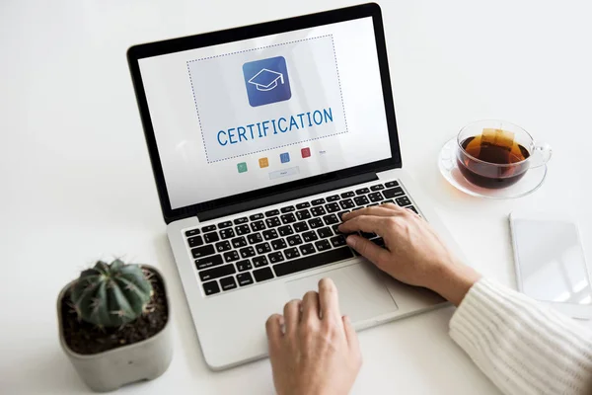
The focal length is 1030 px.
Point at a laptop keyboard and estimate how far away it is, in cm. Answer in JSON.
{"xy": [282, 238], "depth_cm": 122.5}
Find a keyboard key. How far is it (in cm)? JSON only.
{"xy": [313, 261], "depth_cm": 120.2}
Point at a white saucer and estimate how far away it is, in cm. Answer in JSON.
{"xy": [475, 191], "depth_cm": 131.6}
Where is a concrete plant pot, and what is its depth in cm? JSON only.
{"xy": [123, 355], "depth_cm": 102.7}
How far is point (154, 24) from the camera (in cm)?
154.2
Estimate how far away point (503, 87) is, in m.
1.50
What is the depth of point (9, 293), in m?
1.18
